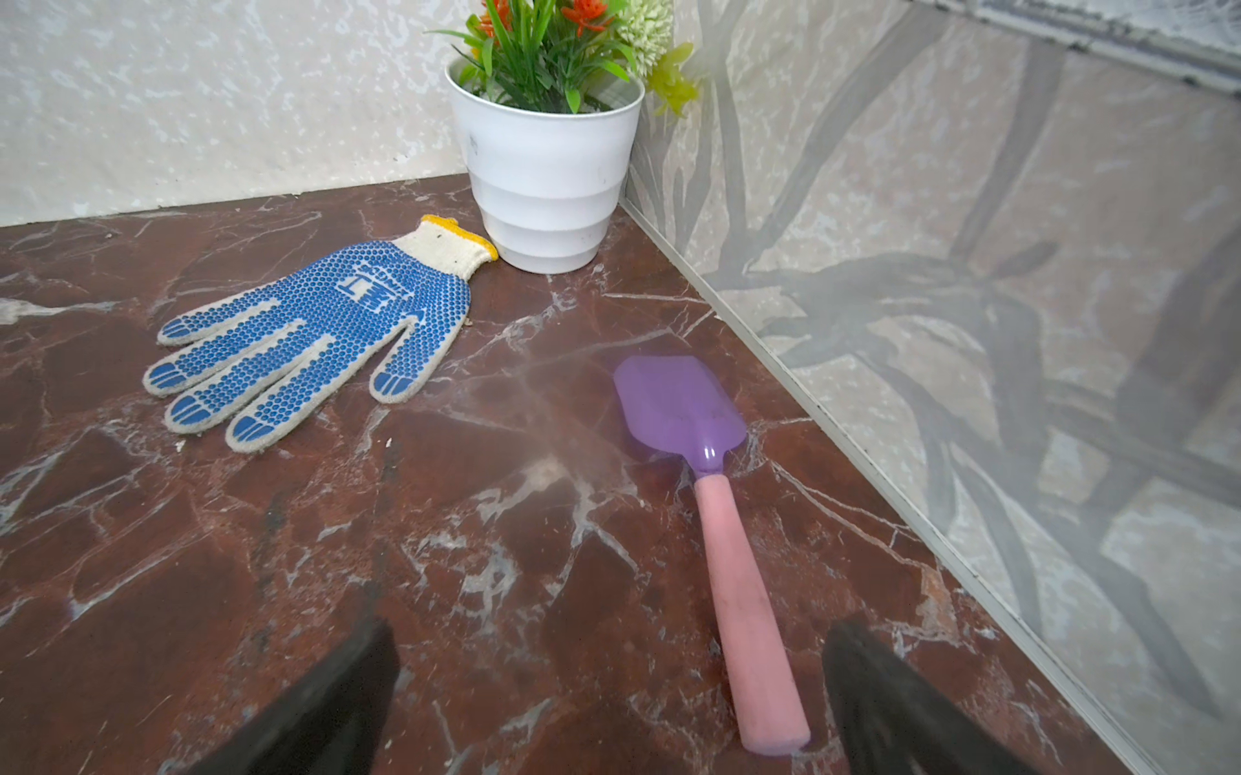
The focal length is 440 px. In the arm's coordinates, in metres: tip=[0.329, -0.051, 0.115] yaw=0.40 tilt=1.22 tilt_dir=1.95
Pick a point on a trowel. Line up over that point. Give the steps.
Trowel: at (739, 604)
Going straight down, the gripper lands at: (592, 722)
Gap right in the picture ≈ 0.060 m
Gap up in the picture ≈ 0.037 m
Picture right, in the arm's axes = (cos(yaw), sin(yaw)) = (cos(0.40), sin(0.40)) = (0.921, 0.389)
Picture up, in the arm's axes = (-sin(yaw), cos(yaw)) = (-0.389, 0.921)
Move = gap right * picture right + gap up * picture up = 0.060 * (0.921, 0.389) + 0.037 * (-0.389, 0.921) = (0.041, 0.057) m
Target = tip + move = (0.329, -0.051) + (0.041, 0.057) = (0.370, 0.006) m
Distance to move = sqrt(0.041^2 + 0.057^2) = 0.070 m
Lined up before moving (within 0.02 m)? 0.070 >= 0.02, so no
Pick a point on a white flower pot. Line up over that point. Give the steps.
White flower pot: at (544, 187)
Going straight down, the gripper lands at: (592, 722)
Gap right in the picture ≈ -0.046 m
Gap up in the picture ≈ 0.256 m
Picture right, in the arm's axes = (cos(yaw), sin(yaw)) = (cos(0.40), sin(0.40)) = (0.921, 0.389)
Picture up, in the arm's axes = (-sin(yaw), cos(yaw)) = (-0.389, 0.921)
Move = gap right * picture right + gap up * picture up = -0.046 * (0.921, 0.389) + 0.256 * (-0.389, 0.921) = (-0.142, 0.218) m
Target = tip + move = (0.329, -0.051) + (-0.142, 0.218) = (0.187, 0.167) m
Distance to move = sqrt((-0.142)^2 + 0.218^2) = 0.260 m
Lined up before moving (within 0.02 m)? 0.260 >= 0.02, so no
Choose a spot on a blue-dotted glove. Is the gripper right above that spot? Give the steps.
Blue-dotted glove: at (315, 328)
Going straight down, the gripper lands at: (592, 722)
Gap right in the picture ≈ -0.189 m
Gap up in the picture ≈ 0.190 m
Picture right, in the arm's axes = (cos(yaw), sin(yaw)) = (cos(0.40), sin(0.40)) = (0.921, 0.389)
Picture up, in the arm's axes = (-sin(yaw), cos(yaw)) = (-0.389, 0.921)
Move = gap right * picture right + gap up * picture up = -0.189 * (0.921, 0.389) + 0.190 * (-0.389, 0.921) = (-0.248, 0.101) m
Target = tip + move = (0.329, -0.051) + (-0.248, 0.101) = (0.081, 0.050) m
Distance to move = sqrt((-0.248)^2 + 0.101^2) = 0.268 m
Lined up (within 0.02 m)? 0.268 >= 0.02, so no
